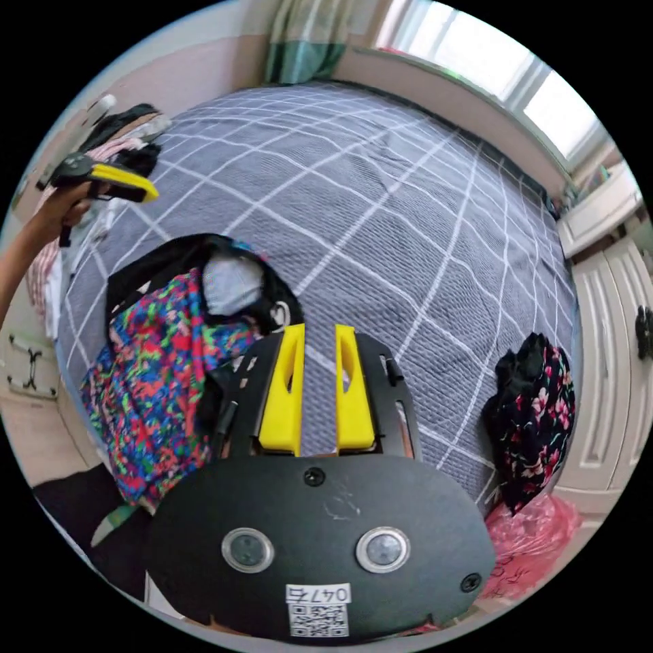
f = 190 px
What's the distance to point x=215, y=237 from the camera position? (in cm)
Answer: Approx. 23.5 cm.
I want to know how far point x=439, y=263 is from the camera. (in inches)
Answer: Approx. 11.6 in.
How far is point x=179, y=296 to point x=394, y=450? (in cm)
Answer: Approx. 29.6 cm.
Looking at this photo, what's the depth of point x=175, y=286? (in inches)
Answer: Approx. 8.5 in.
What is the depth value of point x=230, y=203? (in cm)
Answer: Approx. 27.0 cm.
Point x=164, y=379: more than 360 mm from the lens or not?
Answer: No.
